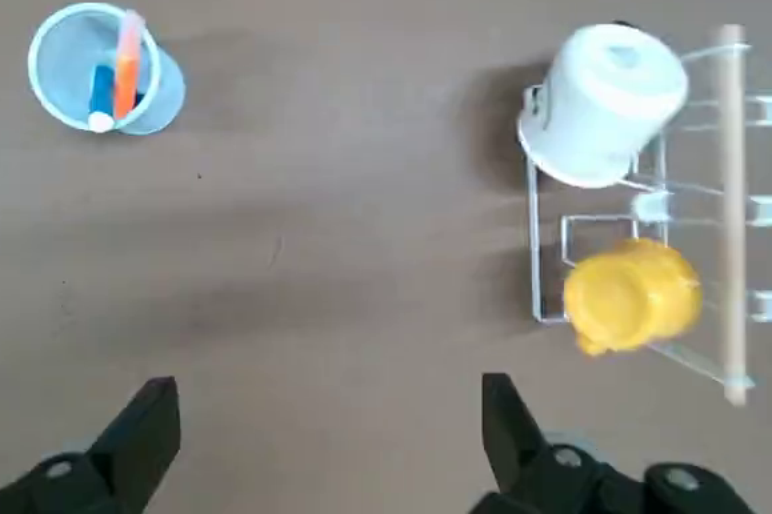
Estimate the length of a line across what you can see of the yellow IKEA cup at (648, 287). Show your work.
True size ≈ 10.1 cm
Edges: (568, 314), (695, 273)
Apparent size = √((695 - 568)² + (314 - 273)²) = 133 px
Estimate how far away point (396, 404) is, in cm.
49.8
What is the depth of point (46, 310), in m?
0.465
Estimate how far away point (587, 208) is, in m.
0.498
